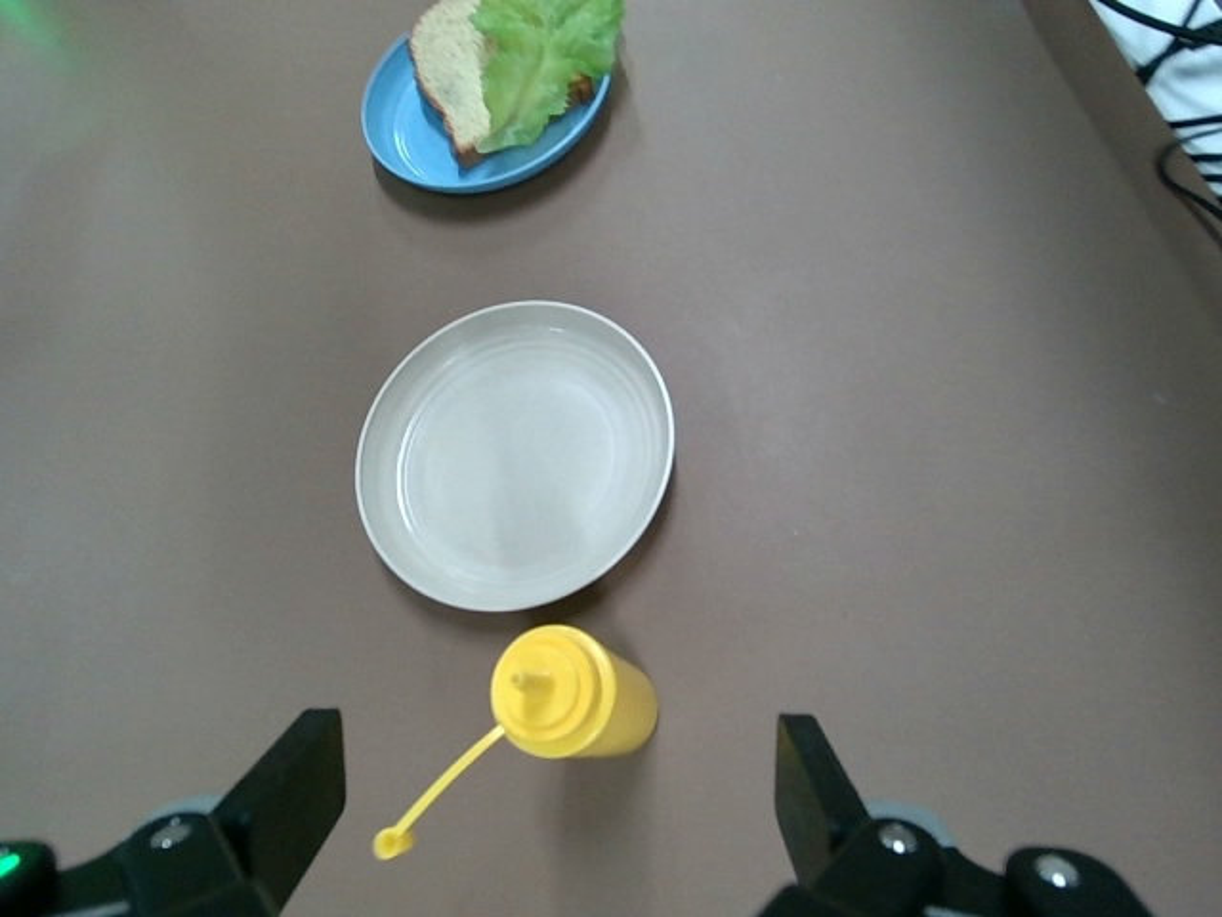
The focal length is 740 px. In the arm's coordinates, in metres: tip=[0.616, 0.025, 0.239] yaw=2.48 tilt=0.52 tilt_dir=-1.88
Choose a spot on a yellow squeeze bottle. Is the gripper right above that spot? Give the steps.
Yellow squeeze bottle: at (569, 698)
Going straight down, the gripper lands at: (684, 740)
Gap right in the image: about -0.023 m
Gap up in the image: about 0.012 m
Image right, in the arm's axes = (cos(yaw), sin(yaw)) = (cos(2.48), sin(2.48)) = (-0.789, 0.614)
Image up, in the arm's axes = (-sin(yaw), cos(yaw)) = (-0.614, -0.789)
Move = gap right * image right + gap up * image up = -0.023 * (-0.789, 0.614) + 0.012 * (-0.614, -0.789) = (0.011, -0.024) m
Target = tip + move = (0.616, 0.025) + (0.011, -0.024) = (0.627, 0.001) m
Distance to move = sqrt(0.011^2 + (-0.024)^2) = 0.026 m
Lined up (within 0.02 m)? 0.026 >= 0.02, so no
